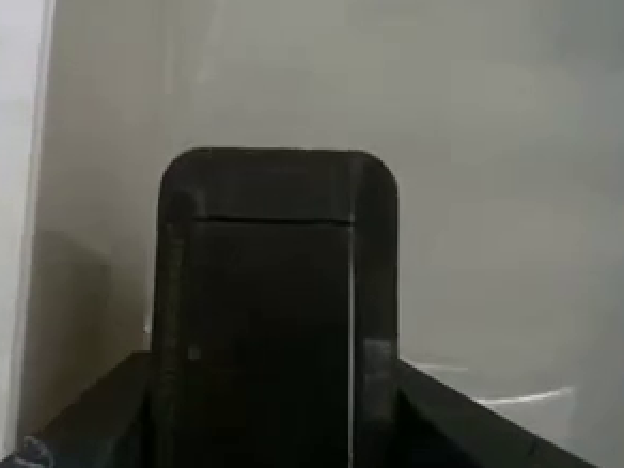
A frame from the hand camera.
What depth does the camera see the black blocky spice container at [272, 370] at? Answer: 3.3 inches.
Estimate the camera's range to the spot at [597, 161]. Answer: 7.5 inches.
From the camera's viewpoint, is the spot at [63, 206] closer in than the spot at [255, 278]? Answer yes or no. Answer: No.
Which one is closer to the lens, the spot at [342, 439] or the spot at [603, 432], in this image? Answer: The spot at [342, 439].
Estimate the camera's range to the spot at [238, 415]. Answer: 3.3 inches.
I'd like the distance from the camera to the spot at [415, 182]. Answer: 7.2 inches.
